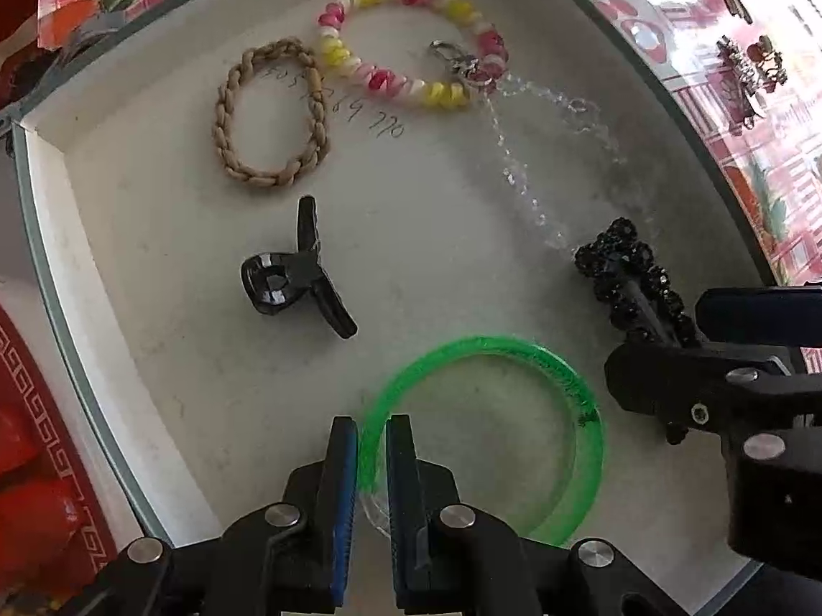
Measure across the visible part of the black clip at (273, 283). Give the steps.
True size ≈ 2.3 cm
Endpoints: (246, 293), (323, 268)
Size in pixels = √((323 − 246)² + (293 − 268)²) = 81 px
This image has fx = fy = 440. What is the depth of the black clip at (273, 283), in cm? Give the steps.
Distance = focal length × true size ÷ size in pixels = 440 × 2.3 ÷ 81 = 12.5 cm
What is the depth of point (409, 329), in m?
0.136
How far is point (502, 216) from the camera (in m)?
0.138
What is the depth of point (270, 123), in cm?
14.3
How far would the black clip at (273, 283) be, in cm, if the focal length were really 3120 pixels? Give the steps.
Distance = focal length × true size ÷ size in pixels = 3120 × 2.3 ÷ 81 = 88.6 cm
